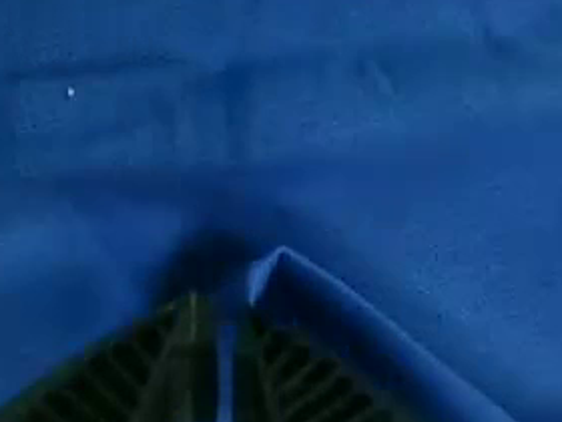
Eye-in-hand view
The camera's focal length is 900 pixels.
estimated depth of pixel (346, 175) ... 6.2 inches
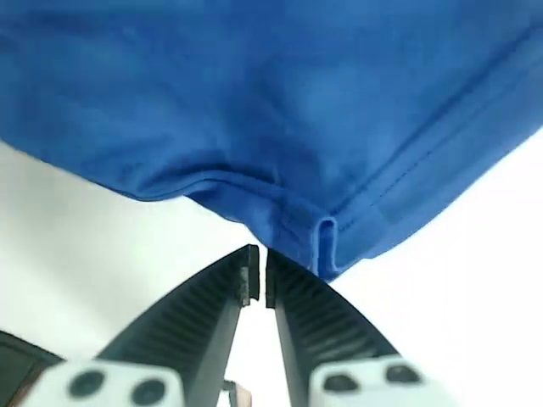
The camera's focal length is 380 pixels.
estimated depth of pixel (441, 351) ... 8.9 inches
